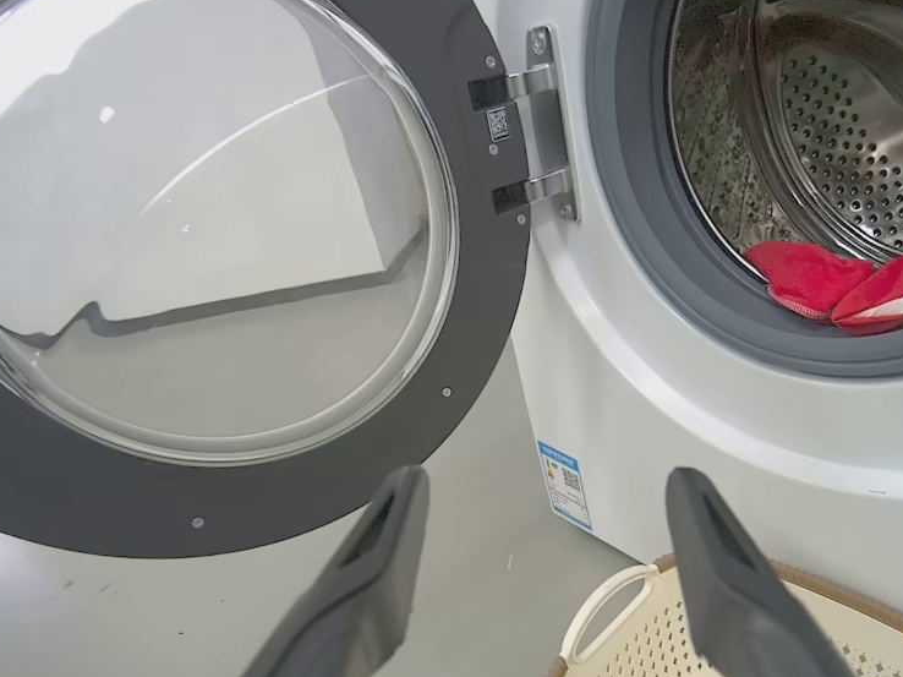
Prompt: Width across the red fabric at (x=808, y=273), please. Tell me briefly.
Response: Around 5.1 centimetres across.

Prompt: From the camera, how far is the red fabric at (x=808, y=273)? Answer in a sentence.
Response: Its depth is about 42.5 centimetres.

